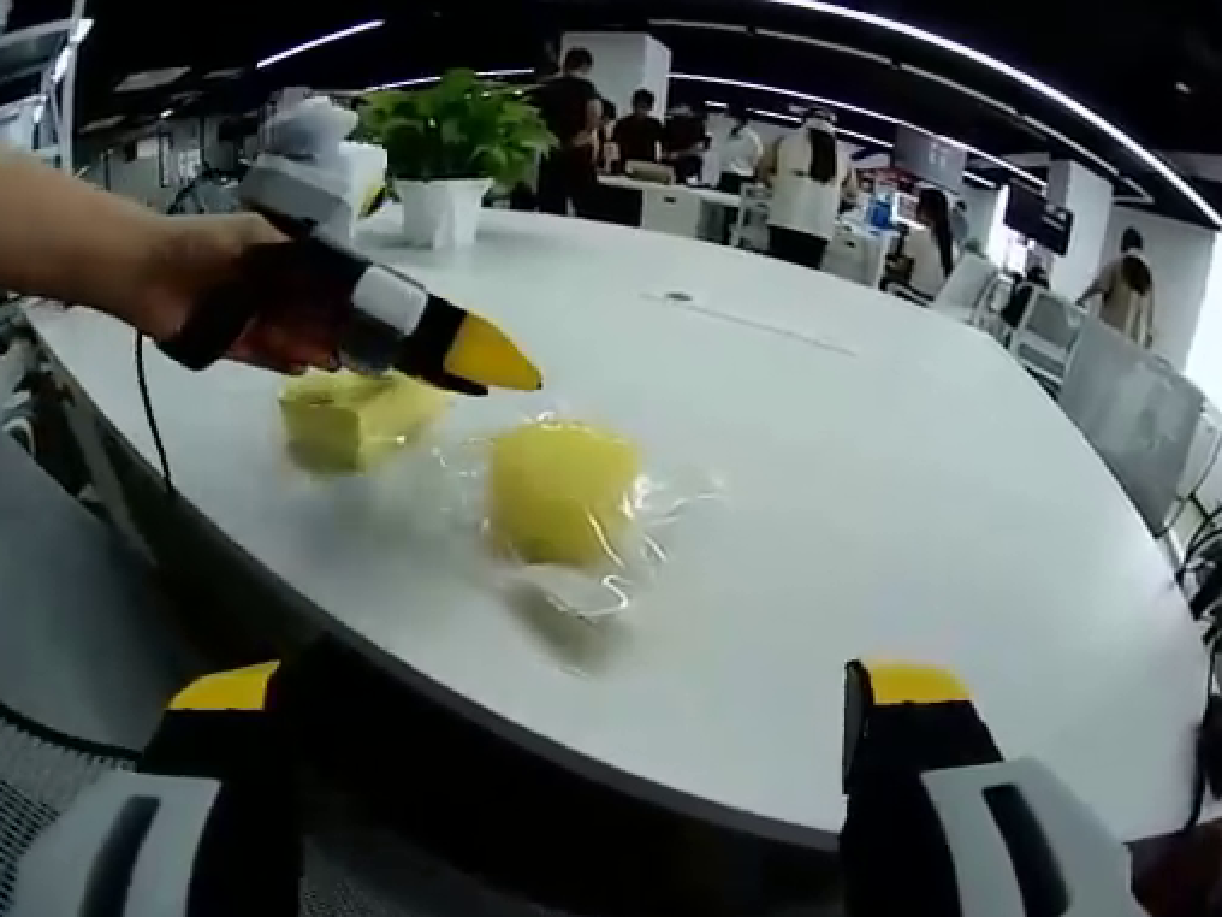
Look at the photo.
Could a parallel gripper set to 17 centimetres close around the rounder block located at (566, 487)? Reply YES or NO.
YES.
which is deeper the white table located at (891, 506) or the rounder block located at (566, 487)
The white table.
Guess how far the squarish block located at (350, 419) is from the lens. A rough figure will do. Say it as you would aloud.
Twenty-eight centimetres.
Quick one: depth of the potted plant? A rough figure will do. Say it as you would aloud.
Sixty-eight centimetres.
